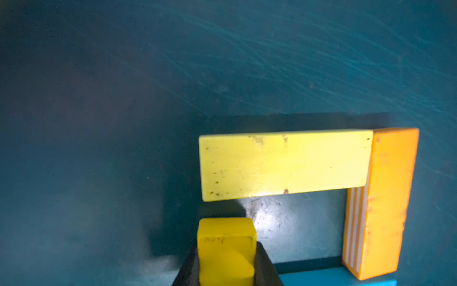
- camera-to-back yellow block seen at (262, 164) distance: 7.8 centimetres.
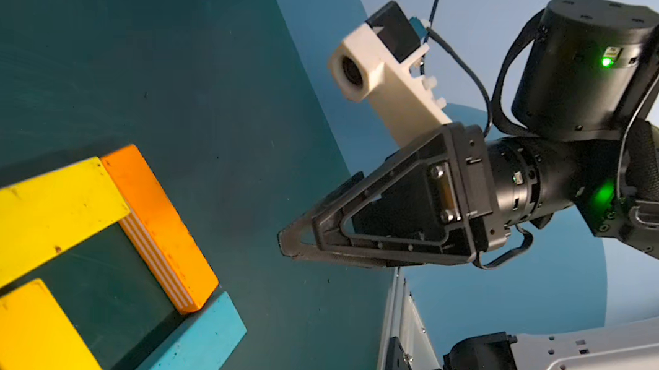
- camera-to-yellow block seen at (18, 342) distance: 14.0 centimetres.
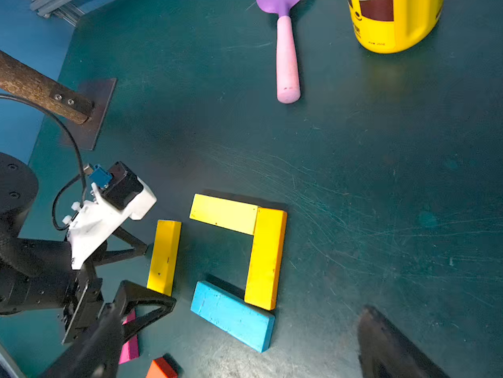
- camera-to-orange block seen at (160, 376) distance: 29.3 centimetres.
